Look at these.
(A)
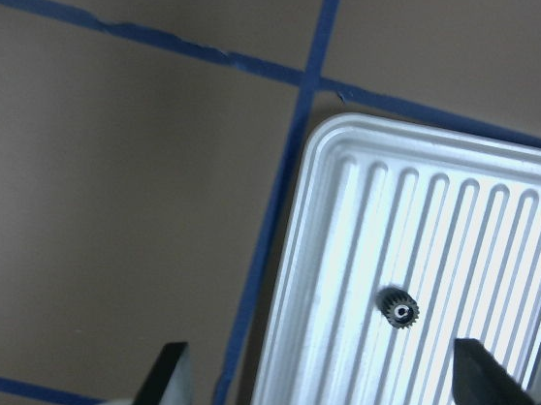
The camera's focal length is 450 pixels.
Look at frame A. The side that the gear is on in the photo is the right.
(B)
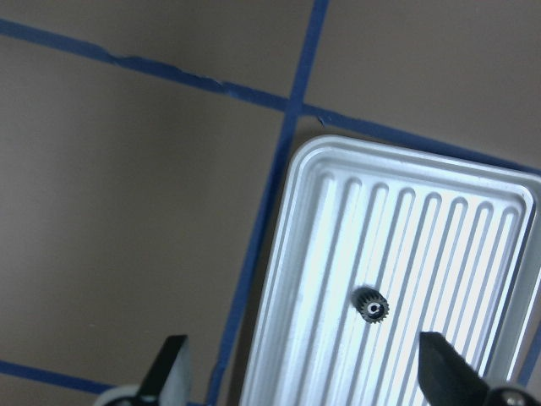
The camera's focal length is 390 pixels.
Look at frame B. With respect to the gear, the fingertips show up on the left side of the frame.
